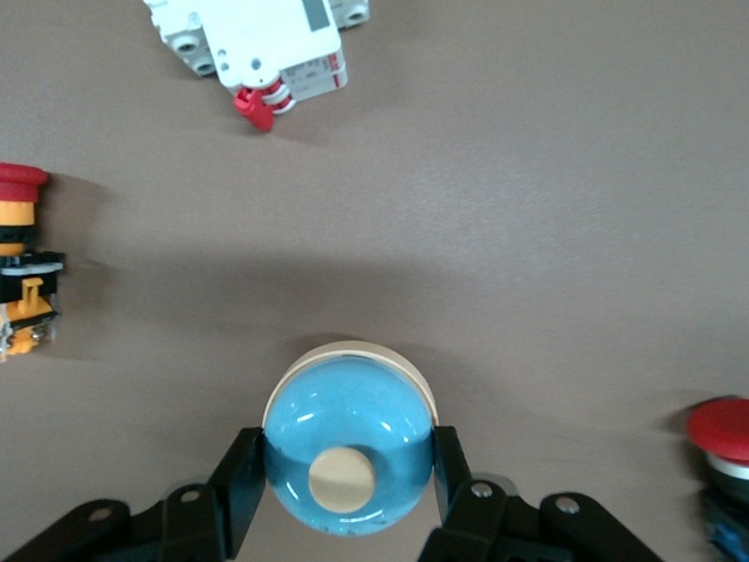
Query: 12 centimetres: is the bell at (348, 452) wider than that?
Result: no
Query: i need the depth for the bell at (348, 452)
(in cm) Digits only.
Result: 13.0
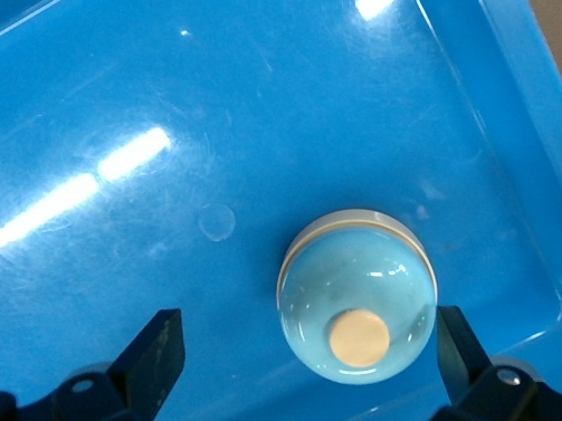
Query: i need the depth for the bell at (358, 295)
(in cm) Digits only.
Result: 14.7
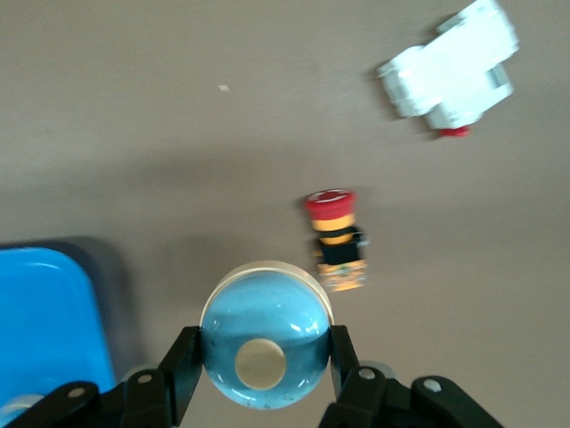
Query: i need the depth for the round blue bell at (263, 350)
(in cm) Digits only.
Result: 13.2
